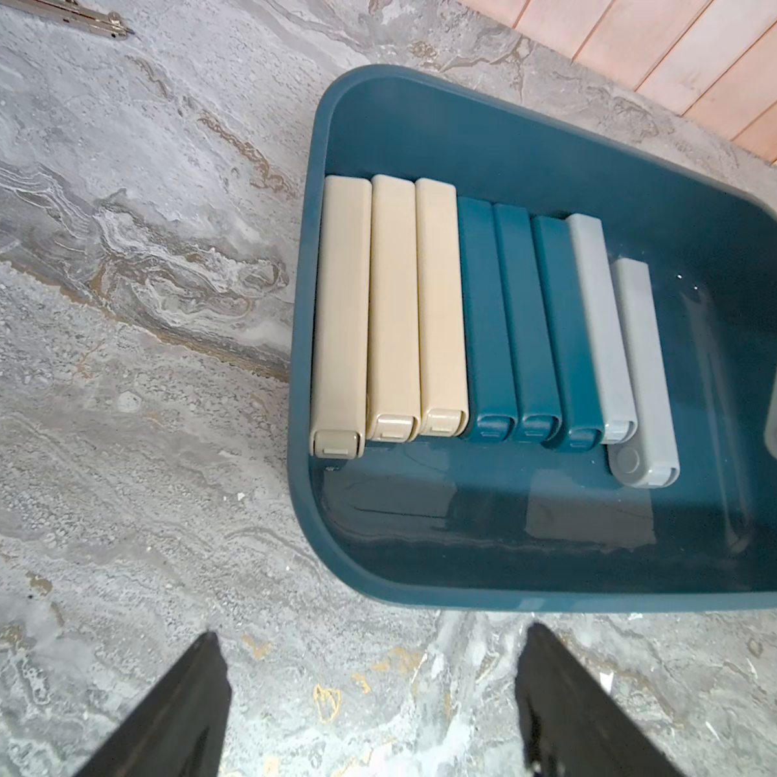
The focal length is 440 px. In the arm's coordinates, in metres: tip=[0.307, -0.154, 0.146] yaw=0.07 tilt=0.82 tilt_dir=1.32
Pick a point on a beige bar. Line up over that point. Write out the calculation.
Beige bar: pixel (443, 357)
Where the gripper would land: (291, 587)
Offset right in the image ≈ 0.071 m
Offset up in the image ≈ 0.107 m
Image right, in the arm's axes = (cos(yaw), sin(yaw)) = (cos(0.07), sin(0.07)) = (0.998, 0.070)
Image up, in the arm's axes = (-sin(yaw), cos(yaw)) = (-0.070, 0.998)
Move = offset right × image right + offset up × image up = 0.071 × (0.998, 0.070) + 0.107 × (-0.070, 0.998) = (0.063, 0.112) m
New position = tip + move = (0.307, -0.154) + (0.063, 0.112) = (0.370, -0.042) m
Length of the move = √(0.063² + 0.112²) = 0.129 m
Already lined up (within 0.02 m)? 0.129 ≥ 0.02, so no
